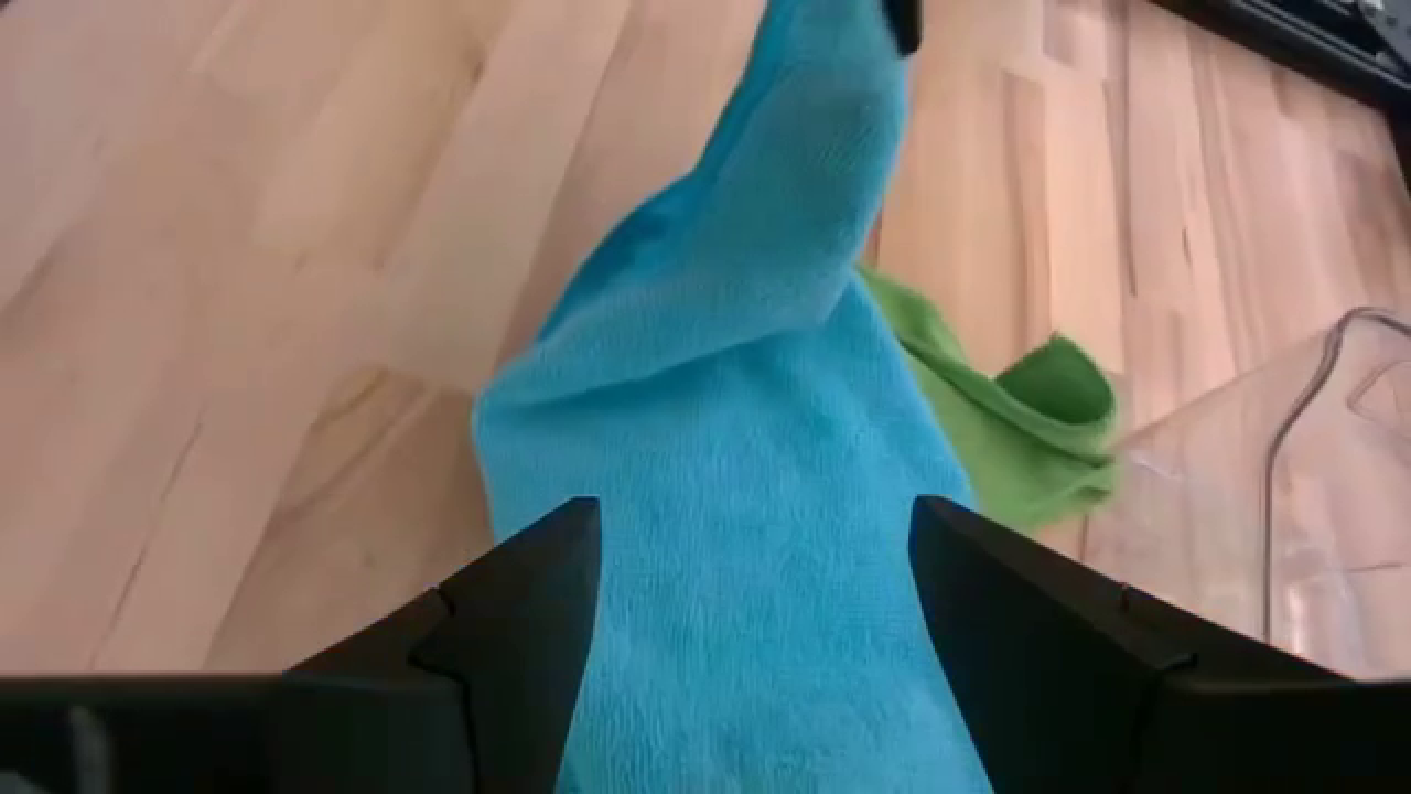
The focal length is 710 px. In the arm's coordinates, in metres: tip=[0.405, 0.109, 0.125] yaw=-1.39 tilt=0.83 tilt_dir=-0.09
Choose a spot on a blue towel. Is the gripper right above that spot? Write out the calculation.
Blue towel: at (728, 442)
Where the gripper would land: (651, 605)
Error right in the picture ≈ 0.022 m
Error up in the picture ≈ 0.047 m
Picture right, in the arm's axes = (cos(yaw), sin(yaw)) = (cos(-1.39), sin(-1.39)) = (0.180, -0.984)
Picture up, in the arm's axes = (-sin(yaw), cos(yaw)) = (0.984, 0.180)
Move = error right × picture right + error up × picture up = 0.022 × (0.180, -0.984) + 0.047 × (0.984, 0.180) = (0.050, -0.013) m
New position = tip + move = (0.405, 0.109) + (0.050, -0.013) = (0.455, 0.096) m
Distance to move = √(0.050² + (-0.013)²) = 0.052 m
Lined up (within 0.02 m)? 0.052 ≥ 0.02, so no
